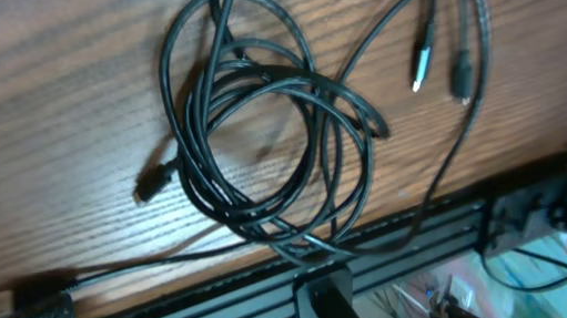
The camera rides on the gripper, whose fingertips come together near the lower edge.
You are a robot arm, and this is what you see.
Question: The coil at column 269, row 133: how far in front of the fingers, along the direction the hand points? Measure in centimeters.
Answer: 14.3 centimeters

